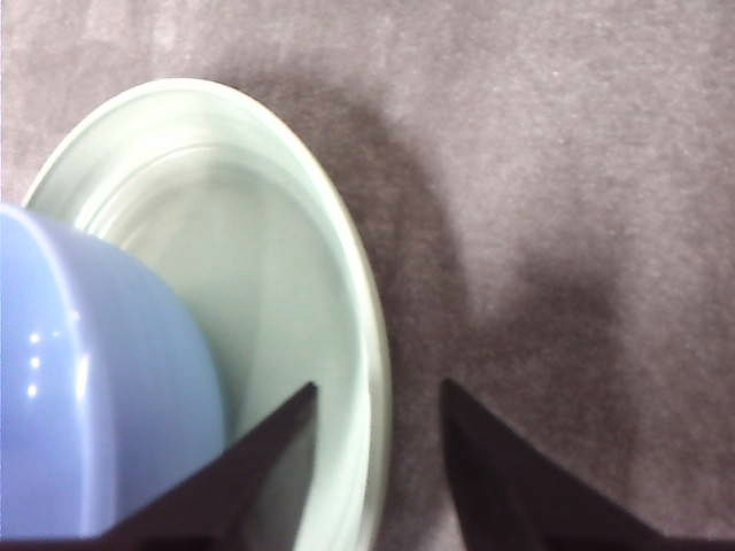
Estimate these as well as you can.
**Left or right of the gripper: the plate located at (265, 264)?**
I'd say left.

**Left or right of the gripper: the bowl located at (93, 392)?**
I'd say left.

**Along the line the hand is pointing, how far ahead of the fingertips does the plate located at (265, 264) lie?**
4.5 centimeters forward.

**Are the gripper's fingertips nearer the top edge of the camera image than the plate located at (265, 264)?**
No.

